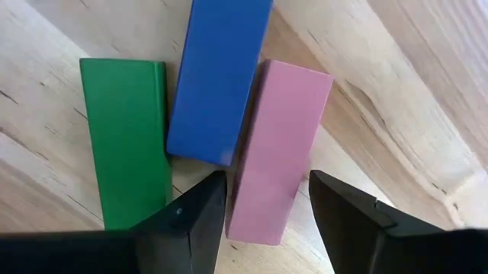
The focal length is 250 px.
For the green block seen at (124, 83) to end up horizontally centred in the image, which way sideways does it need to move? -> right
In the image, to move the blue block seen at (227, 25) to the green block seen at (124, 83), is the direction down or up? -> down
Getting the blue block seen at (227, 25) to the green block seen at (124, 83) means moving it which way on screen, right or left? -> left
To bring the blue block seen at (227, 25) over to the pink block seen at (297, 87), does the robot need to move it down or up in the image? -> down
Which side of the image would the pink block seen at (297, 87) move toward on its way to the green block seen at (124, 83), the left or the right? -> left
